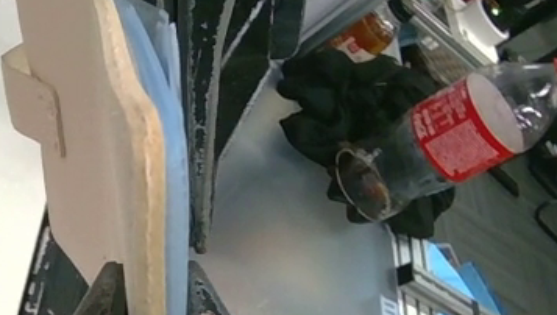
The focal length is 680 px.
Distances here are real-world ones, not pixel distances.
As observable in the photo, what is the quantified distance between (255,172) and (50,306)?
34.8 cm

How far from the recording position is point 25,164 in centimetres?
57.9

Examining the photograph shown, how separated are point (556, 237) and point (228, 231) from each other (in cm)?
370.1

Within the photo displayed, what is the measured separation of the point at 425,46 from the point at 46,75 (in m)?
1.431

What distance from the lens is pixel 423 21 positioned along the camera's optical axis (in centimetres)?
150.5

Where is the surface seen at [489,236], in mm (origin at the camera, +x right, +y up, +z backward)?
(977, -379, -3397)

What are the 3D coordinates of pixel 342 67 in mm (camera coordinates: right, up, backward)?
(82, 121, -949)

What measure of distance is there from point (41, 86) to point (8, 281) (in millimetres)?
406

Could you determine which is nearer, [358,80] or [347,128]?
[347,128]

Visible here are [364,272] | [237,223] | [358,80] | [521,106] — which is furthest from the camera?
[358,80]

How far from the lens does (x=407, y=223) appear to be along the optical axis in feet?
3.241

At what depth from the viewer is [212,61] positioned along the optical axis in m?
0.147

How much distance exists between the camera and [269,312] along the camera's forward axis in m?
0.723

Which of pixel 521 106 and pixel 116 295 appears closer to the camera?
pixel 116 295

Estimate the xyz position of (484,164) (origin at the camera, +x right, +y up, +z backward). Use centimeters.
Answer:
(22.6, -0.9, -80.9)

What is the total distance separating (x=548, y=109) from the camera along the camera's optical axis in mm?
796

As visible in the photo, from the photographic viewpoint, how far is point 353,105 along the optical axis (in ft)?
3.075

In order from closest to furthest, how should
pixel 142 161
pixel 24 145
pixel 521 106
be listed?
pixel 142 161
pixel 24 145
pixel 521 106

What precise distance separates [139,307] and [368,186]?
82.7cm

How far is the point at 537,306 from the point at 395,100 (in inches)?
109.59

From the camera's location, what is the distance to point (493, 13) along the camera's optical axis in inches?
64.02

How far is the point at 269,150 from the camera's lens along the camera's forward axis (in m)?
0.867
